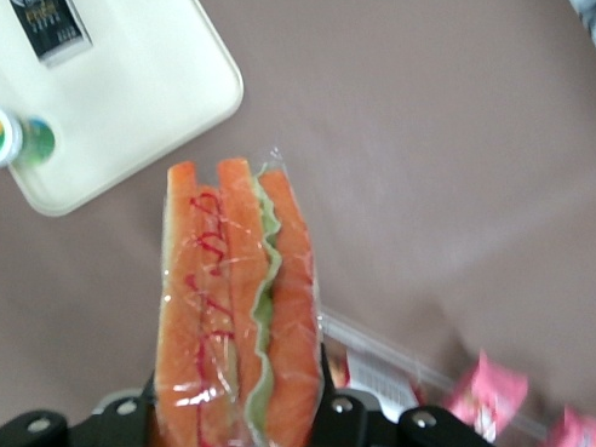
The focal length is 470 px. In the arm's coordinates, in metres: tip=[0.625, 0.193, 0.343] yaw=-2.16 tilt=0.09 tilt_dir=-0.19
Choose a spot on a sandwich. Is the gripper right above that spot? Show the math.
Sandwich: pixel (235, 324)
Going straight down, the gripper lands at: (249, 363)
Offset right in the image ~ 0.000 m
Offset up in the image ~ 0.023 m
Image right, in the arm's axes = (cos(yaw), sin(yaw)) = (cos(-2.16), sin(-2.16)) = (-0.556, -0.831)
Image up, in the arm's axes = (-sin(yaw), cos(yaw)) = (0.831, -0.556)
Move = offset right * image right + offset up * image up = 0.000 * (-0.556, -0.831) + 0.023 * (0.831, -0.556) = (0.019, -0.013) m
New position = tip + move = (0.625, 0.193) + (0.019, -0.013) = (0.644, 0.180) m
Length of the move = sqrt(0.019**2 + (-0.013)**2) = 0.023 m
Lined up (within 0.02 m)? 0.023 >= 0.02, so no
